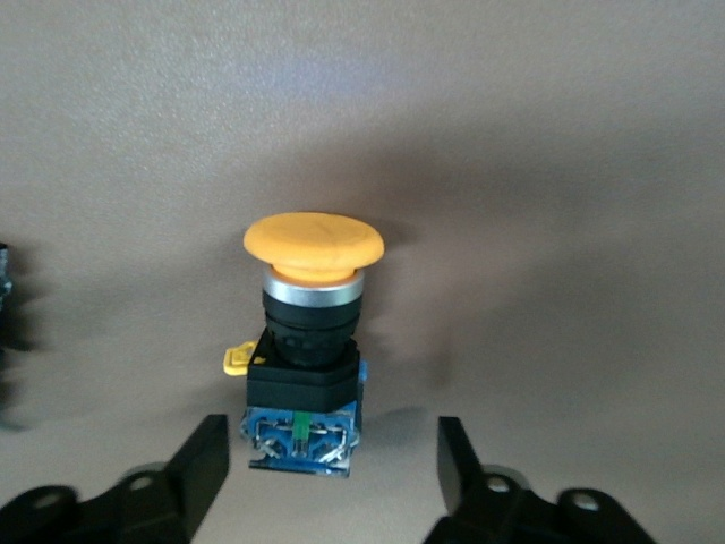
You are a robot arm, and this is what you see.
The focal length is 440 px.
the yellow button at (x=318, y=248) major axis length (cm): 3.8
